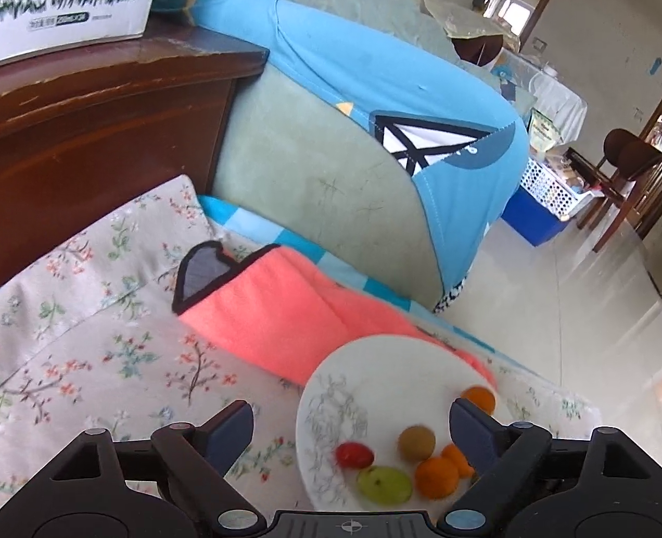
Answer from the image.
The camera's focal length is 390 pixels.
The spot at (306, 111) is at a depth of 0.386 m.
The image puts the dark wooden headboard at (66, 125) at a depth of 0.214 m.
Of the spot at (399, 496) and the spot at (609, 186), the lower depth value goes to the spot at (399, 496).
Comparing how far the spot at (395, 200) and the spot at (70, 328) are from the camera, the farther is the spot at (395, 200).
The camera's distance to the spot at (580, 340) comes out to 1.169 m.
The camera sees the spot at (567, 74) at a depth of 3.306 m.
